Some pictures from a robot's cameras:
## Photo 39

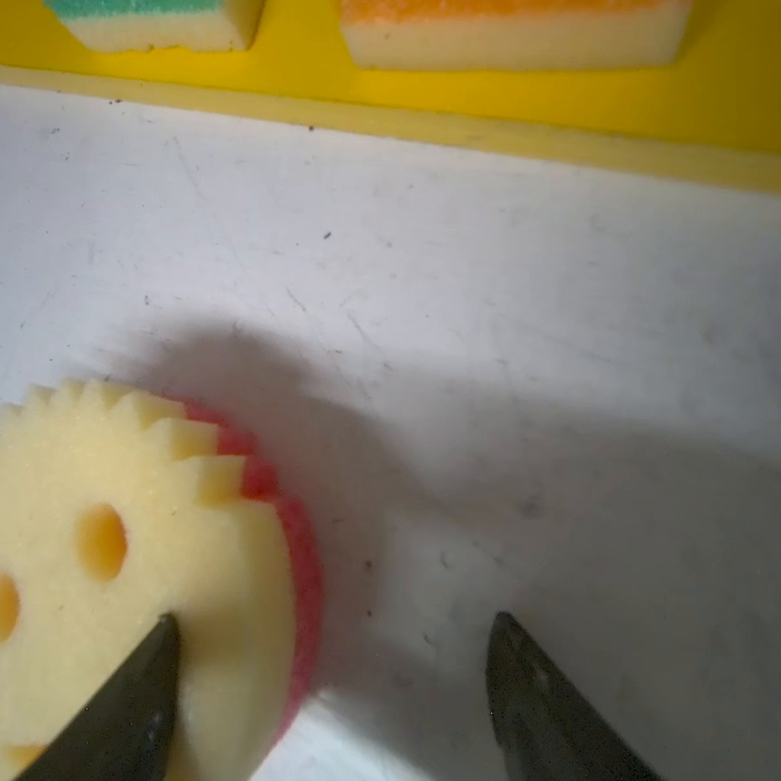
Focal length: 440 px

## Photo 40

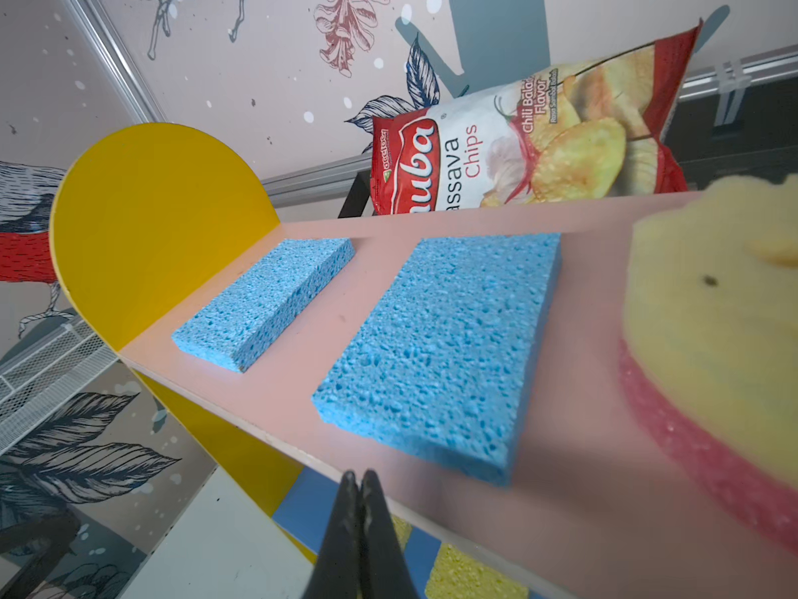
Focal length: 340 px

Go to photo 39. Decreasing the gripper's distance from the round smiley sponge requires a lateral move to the left.
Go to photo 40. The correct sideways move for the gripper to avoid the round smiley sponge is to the left.
